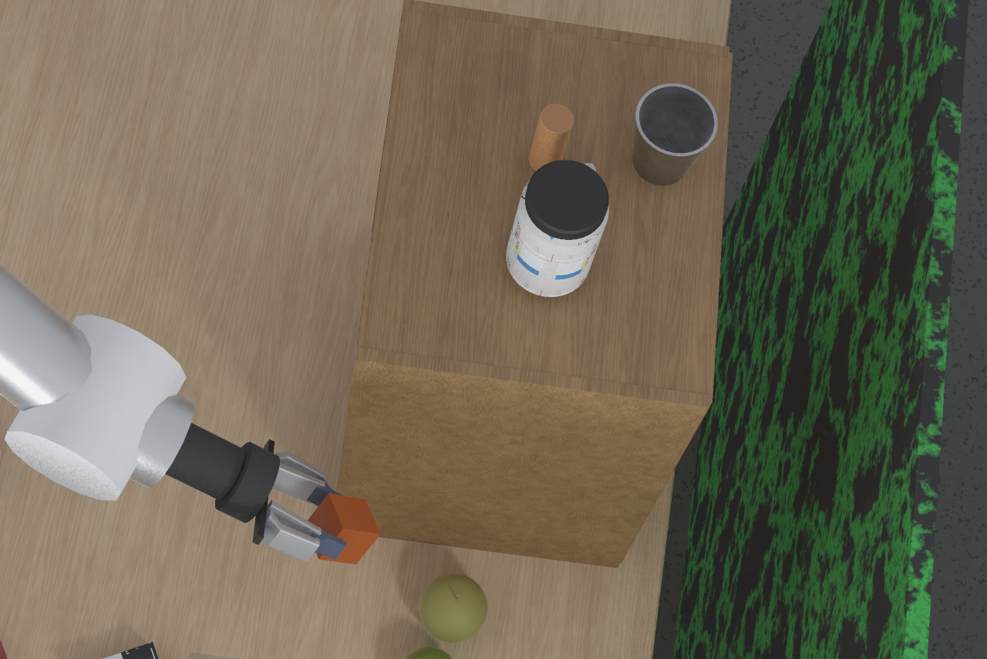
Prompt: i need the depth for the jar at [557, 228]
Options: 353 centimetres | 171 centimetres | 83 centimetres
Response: 171 centimetres

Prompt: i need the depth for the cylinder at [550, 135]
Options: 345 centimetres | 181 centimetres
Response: 181 centimetres

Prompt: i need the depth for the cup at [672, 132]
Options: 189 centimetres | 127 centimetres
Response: 189 centimetres

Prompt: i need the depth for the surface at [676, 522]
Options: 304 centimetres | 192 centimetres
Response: 304 centimetres

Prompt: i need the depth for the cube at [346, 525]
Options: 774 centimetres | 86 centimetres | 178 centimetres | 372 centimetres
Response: 178 centimetres

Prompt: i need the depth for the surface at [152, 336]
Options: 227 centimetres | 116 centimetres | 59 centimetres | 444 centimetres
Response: 227 centimetres

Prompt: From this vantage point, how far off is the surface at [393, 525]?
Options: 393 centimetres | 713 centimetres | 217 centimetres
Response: 217 centimetres

